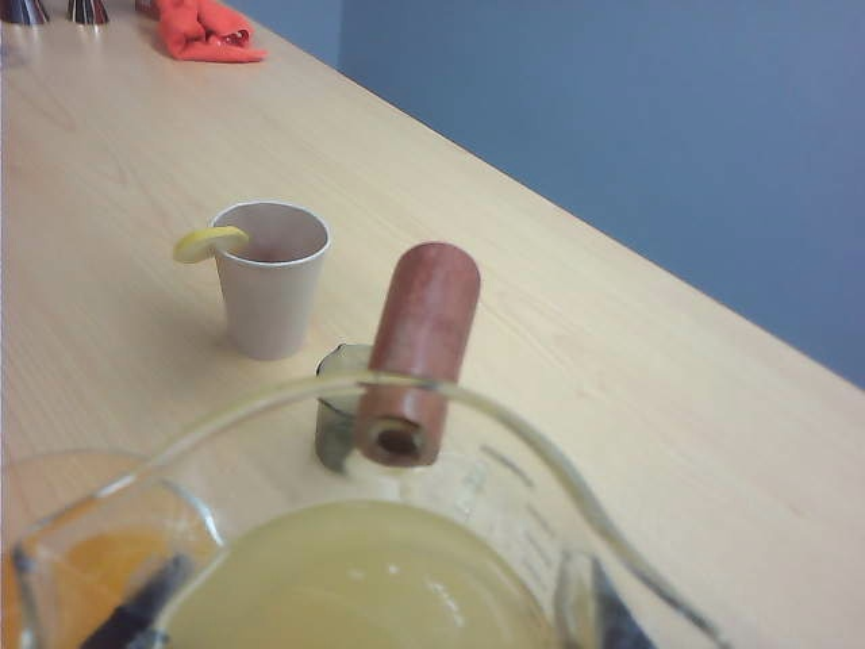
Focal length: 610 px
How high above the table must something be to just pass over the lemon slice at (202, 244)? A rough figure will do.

11 centimeters

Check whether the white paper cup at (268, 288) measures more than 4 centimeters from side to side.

Yes

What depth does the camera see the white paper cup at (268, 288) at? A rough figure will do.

39 centimeters

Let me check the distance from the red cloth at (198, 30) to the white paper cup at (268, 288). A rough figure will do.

62 centimeters

